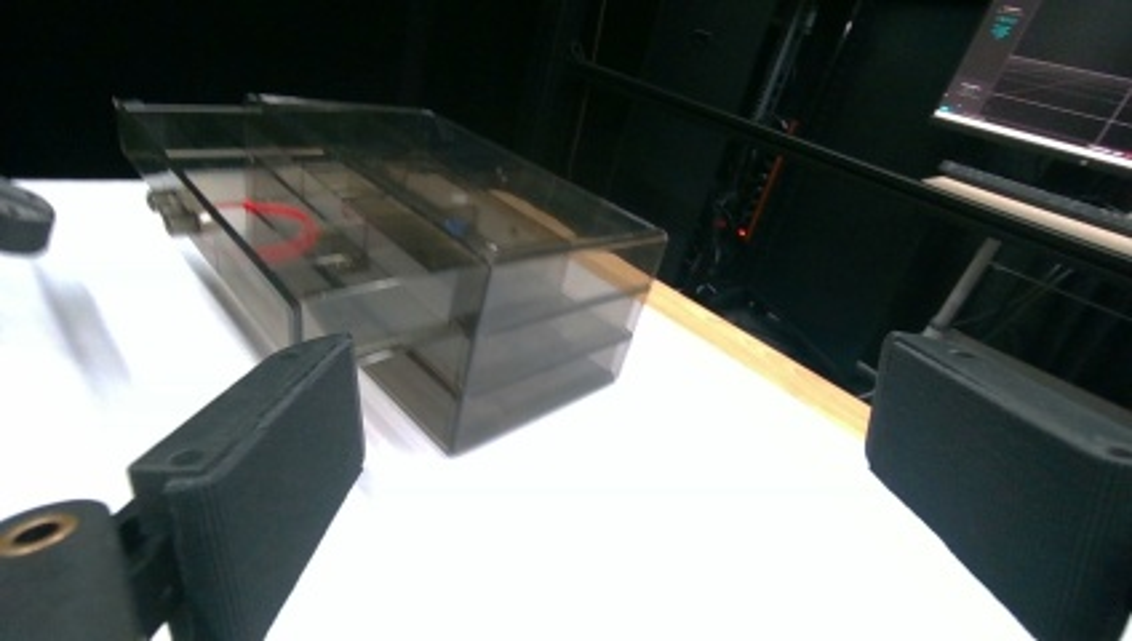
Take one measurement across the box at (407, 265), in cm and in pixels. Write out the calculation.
Physical size ≈ 30.5 cm
Endpoints: (120, 119), (617, 372)
Apparent size = √((617 - 120)² + (372 - 119)²) = 558 px
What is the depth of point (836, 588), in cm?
26.7
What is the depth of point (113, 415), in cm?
24.9
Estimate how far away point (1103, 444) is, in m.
0.063
